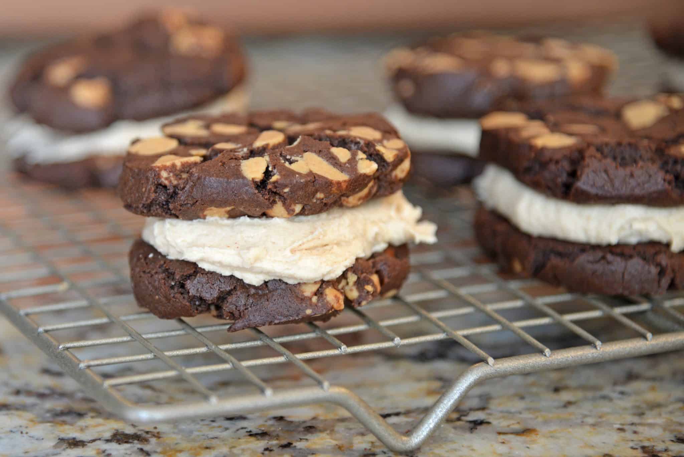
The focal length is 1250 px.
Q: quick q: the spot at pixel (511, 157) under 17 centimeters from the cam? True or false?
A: False
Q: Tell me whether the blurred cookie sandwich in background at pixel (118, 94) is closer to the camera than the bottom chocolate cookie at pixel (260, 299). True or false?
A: False
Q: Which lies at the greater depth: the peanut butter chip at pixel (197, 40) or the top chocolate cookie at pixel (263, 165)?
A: Between the peanut butter chip at pixel (197, 40) and the top chocolate cookie at pixel (263, 165), the one lying at greater depth is the peanut butter chip.
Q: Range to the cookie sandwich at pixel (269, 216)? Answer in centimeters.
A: The depth of the cookie sandwich at pixel (269, 216) is 29.1 centimeters.
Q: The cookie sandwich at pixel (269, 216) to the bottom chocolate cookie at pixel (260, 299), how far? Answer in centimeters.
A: A straight line from the cookie sandwich at pixel (269, 216) to the bottom chocolate cookie at pixel (260, 299) would be 1.9 centimeters long.
